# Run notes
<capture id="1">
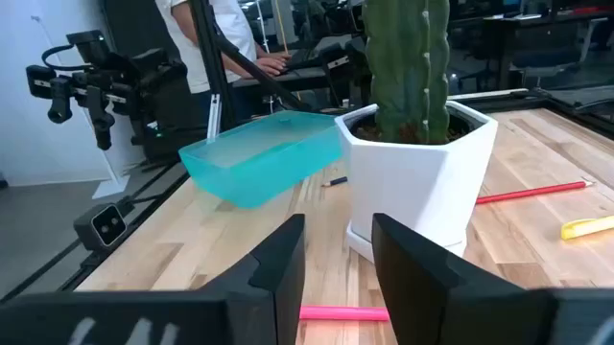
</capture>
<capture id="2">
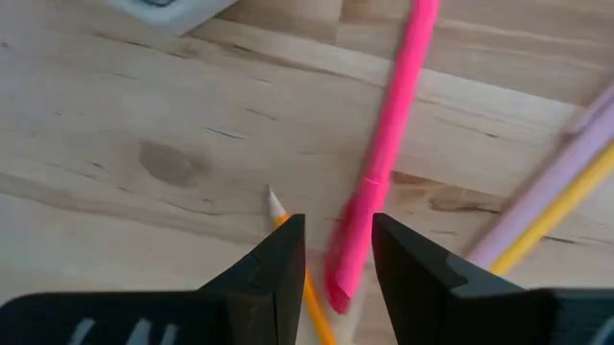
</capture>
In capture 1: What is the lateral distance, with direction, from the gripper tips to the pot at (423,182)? Compared with the fingertips, the pot at (423,182) sits off to the side by 3.0 in to the right.
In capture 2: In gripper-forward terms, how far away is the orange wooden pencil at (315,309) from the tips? Along where the gripper points, the separation between its tips and the orange wooden pencil at (315,309) is 0.8 in.
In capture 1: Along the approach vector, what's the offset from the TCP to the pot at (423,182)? Projected onto the approach axis, the distance from the fingertips to the pot at (423,182) comes to 5.1 in.
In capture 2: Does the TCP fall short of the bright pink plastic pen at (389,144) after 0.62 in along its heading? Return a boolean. true
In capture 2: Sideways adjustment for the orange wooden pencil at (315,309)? Seen from the wrist camera, the orange wooden pencil at (315,309) is offset from the fingertips by 0.4 in to the left.
